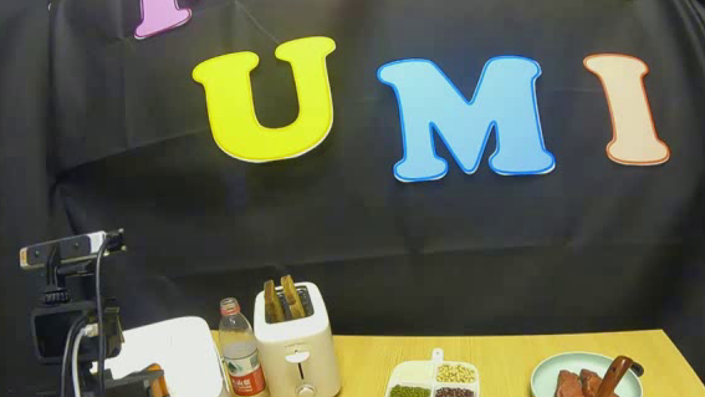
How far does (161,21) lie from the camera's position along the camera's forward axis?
2.754ft

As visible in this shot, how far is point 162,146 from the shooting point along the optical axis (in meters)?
0.881

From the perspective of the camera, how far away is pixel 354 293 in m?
0.896

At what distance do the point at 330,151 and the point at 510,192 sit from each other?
0.399 meters

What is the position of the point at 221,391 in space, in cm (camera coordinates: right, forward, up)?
(-15.5, 40.2, -25.6)

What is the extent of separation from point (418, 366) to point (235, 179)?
0.602 m

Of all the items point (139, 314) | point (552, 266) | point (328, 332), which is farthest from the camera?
point (139, 314)

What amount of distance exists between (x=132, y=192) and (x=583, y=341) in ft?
3.672

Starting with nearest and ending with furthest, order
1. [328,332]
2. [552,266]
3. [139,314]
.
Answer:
[328,332], [552,266], [139,314]

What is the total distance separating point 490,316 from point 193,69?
37.56 inches

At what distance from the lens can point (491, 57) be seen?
0.795 meters

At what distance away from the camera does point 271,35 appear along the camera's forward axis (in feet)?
2.766

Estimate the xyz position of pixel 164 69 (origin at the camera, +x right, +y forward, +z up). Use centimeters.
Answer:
(-43.4, 85.8, 38.8)

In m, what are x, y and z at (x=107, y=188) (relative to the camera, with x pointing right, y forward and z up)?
(-0.624, 0.898, 0.064)

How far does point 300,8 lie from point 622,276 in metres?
1.011

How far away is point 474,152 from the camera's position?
826 millimetres

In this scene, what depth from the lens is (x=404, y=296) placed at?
88.0 centimetres

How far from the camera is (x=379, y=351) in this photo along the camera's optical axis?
75.1 cm

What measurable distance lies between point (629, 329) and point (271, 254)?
930 mm

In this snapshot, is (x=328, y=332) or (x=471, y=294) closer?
(x=328, y=332)

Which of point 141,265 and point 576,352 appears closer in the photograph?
point 576,352

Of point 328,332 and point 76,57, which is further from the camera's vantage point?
point 76,57

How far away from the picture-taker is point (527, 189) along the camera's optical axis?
811mm
